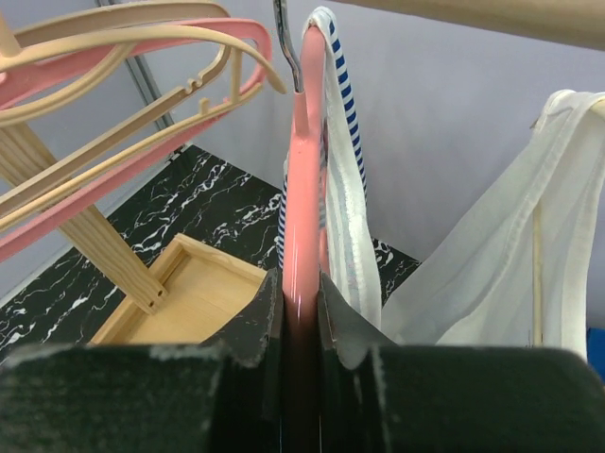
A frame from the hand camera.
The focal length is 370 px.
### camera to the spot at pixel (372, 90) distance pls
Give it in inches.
17.9

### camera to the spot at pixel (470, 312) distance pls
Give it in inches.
10.9

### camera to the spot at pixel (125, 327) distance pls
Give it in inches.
23.4

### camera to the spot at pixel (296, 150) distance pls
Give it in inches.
5.3

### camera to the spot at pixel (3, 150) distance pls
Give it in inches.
12.9

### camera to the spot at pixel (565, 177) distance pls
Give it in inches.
7.8

